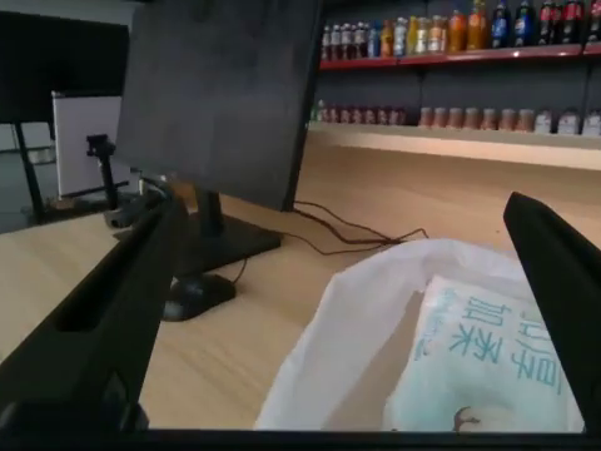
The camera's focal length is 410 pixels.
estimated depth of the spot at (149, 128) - 68 centimetres
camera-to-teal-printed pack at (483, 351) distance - 20 centimetres
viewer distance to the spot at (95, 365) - 7 centimetres
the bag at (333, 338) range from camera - 23 centimetres
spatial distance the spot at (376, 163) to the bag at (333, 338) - 43 centimetres
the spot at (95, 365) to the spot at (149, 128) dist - 67 centimetres
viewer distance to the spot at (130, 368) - 8 centimetres
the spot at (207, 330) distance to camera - 44 centimetres
